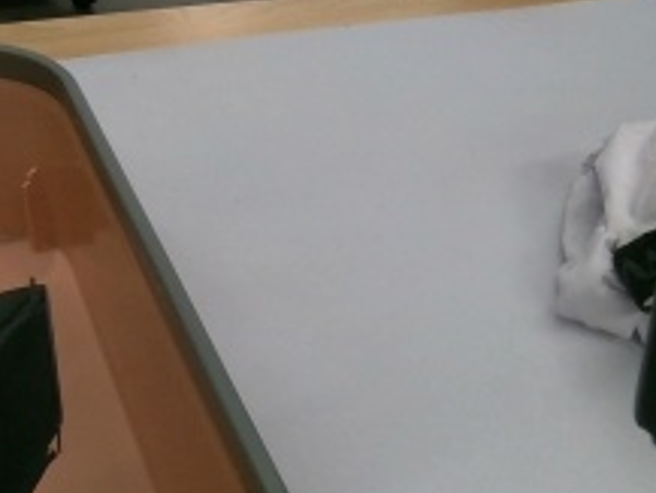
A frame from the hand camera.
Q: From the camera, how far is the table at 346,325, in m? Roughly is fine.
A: 0.28m
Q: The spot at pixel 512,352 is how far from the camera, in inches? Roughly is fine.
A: 11in
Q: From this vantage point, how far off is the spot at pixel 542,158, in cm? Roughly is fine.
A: 40cm
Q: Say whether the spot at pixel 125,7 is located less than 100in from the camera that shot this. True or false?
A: true
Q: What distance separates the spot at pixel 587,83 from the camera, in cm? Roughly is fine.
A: 48cm
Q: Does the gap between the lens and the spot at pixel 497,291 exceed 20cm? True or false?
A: true
